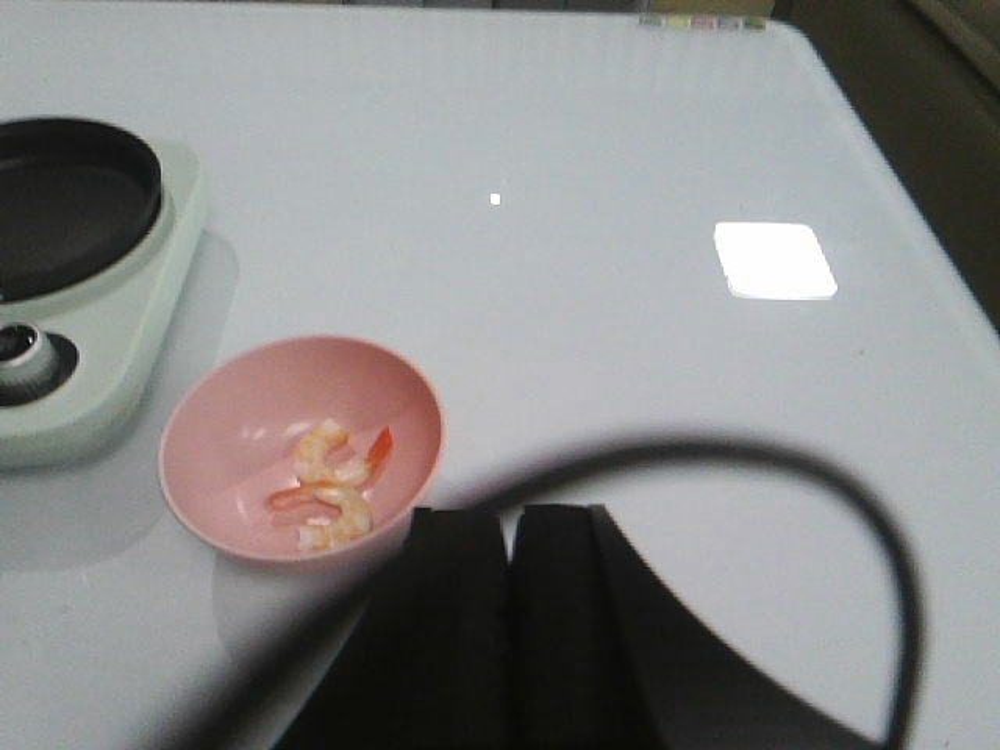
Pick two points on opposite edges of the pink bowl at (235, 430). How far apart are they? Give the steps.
Actual size ≈ 13.0 cm
Opposite edges: (161, 449), (441, 449)
Apparent size = 441 − 161 = 280 px
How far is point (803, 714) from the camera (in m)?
0.07
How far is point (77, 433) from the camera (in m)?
0.38
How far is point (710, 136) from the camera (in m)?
0.67
